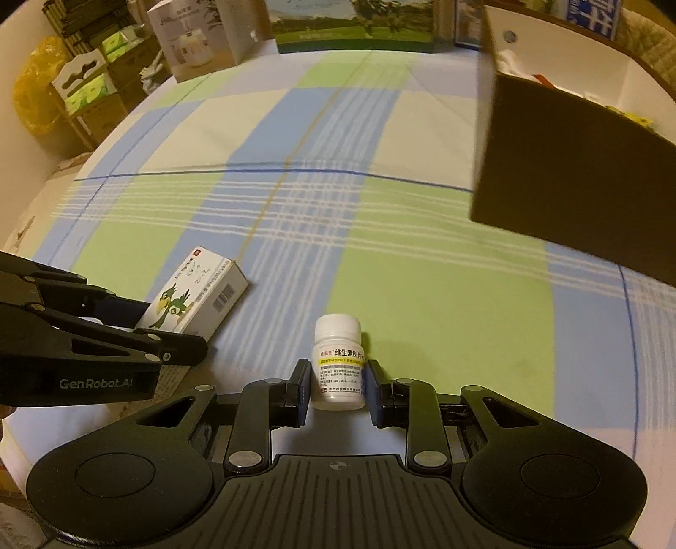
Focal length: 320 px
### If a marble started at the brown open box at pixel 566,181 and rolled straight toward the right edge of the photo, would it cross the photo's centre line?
no

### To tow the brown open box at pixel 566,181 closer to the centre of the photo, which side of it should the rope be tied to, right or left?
left

